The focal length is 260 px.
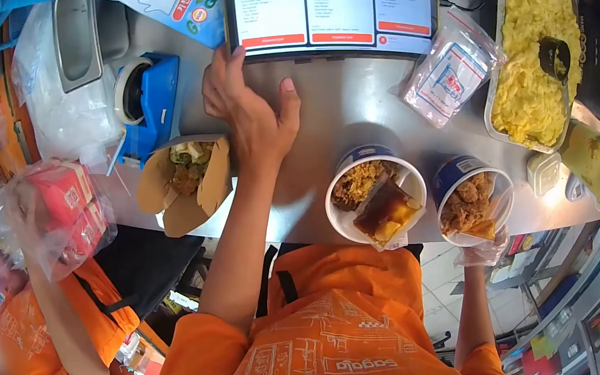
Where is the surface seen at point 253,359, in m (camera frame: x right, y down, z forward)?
(-0.050, 0.199, 0.240)

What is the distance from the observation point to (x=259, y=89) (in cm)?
36.0

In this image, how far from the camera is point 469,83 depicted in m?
0.234

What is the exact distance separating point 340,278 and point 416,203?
0.235 meters

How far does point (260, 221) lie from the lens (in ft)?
1.101

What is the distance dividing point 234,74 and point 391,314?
416 mm

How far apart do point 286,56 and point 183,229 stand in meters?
0.257

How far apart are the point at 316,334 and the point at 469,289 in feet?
0.996

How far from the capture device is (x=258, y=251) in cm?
33.8

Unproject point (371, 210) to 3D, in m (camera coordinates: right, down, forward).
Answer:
(0.089, 0.028, 0.305)

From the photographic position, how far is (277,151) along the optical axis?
0.309m

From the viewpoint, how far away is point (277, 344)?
26.6 centimetres

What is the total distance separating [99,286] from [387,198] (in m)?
0.658

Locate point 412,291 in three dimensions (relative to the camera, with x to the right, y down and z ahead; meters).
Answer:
(0.228, 0.210, 0.448)

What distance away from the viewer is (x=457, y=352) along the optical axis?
33.4 cm

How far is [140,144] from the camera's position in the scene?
0.969 feet

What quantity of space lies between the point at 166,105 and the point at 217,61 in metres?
0.113

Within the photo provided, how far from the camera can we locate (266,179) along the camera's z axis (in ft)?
1.063
